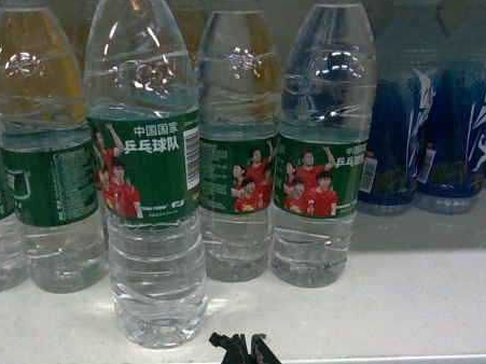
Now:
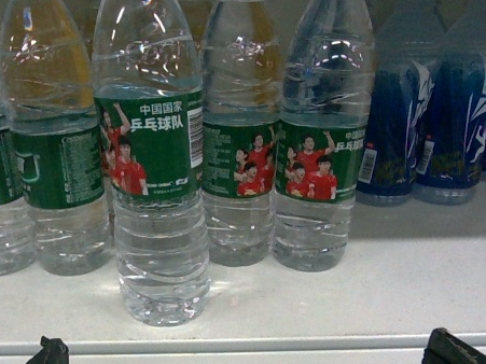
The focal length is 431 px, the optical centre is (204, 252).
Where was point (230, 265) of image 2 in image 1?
[227, 281]
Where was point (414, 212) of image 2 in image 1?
[415, 222]
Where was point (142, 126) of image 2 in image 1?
[136, 148]
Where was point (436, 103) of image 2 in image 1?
[438, 112]
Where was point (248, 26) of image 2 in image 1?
[245, 38]
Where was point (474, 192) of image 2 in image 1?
[476, 200]
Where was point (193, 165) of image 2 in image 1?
[189, 186]
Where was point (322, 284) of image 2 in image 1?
[322, 301]
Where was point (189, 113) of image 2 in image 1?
[185, 134]
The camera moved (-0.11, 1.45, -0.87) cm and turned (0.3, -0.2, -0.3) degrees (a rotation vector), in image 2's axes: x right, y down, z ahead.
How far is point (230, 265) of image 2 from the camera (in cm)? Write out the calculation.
Same point in image 1: (227, 281)
Lens distortion: small
With the camera's turn undone = (227, 281) rotated by (-0.3, 0.2, 0.3) degrees = (228, 283)
Parallax in y = 283 − 265 = 18 px
Pixels from centre = 283 − 252 = 31 px
Depth = (focal length × move down − pixels from centre × move ahead) / parallax = (431 × 1.45 − 31 × (-0.87)) / 18 = (624.95 − (-26.97)) / 18 = 651.92 / 18 = 36.2 cm
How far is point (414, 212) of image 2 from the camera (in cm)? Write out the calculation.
Same point in image 1: (415, 222)
Lens distortion: small
With the camera's turn undone = (415, 222) rotated by (-0.3, 0.2, 0.3) degrees = (417, 225)
Parallax in y = 225 − 212 = 13 px
Pixels from centre = 225 − 252 = -27 px
Depth = (focal length × move down − pixels from centre × move ahead) / parallax = (431 × 1.45 − (-27) × (-0.87)) / 13 = (624.95 − 23.49) / 13 = 601.46 / 13 = 46.3 cm
